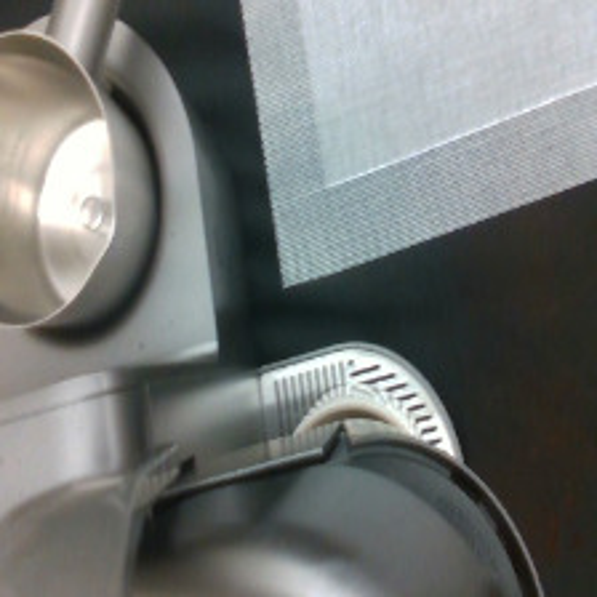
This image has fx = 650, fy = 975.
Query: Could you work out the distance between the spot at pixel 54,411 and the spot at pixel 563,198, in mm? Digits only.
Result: 367
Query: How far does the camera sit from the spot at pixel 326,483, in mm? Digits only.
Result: 175
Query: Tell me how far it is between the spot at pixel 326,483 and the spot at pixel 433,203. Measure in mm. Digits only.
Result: 315
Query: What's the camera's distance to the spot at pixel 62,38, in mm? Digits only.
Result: 302
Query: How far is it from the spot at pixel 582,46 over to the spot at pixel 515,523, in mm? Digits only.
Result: 226
